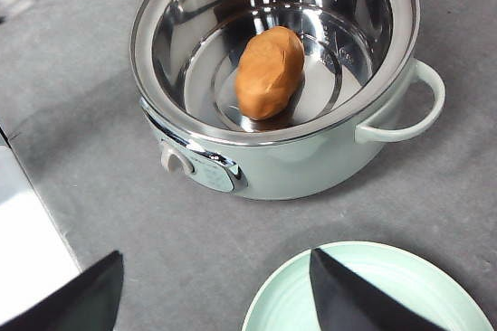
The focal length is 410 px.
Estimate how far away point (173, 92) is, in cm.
40.6
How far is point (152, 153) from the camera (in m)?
0.472
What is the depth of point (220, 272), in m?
0.399
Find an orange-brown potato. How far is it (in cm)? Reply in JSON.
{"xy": [268, 78], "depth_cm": 36.0}
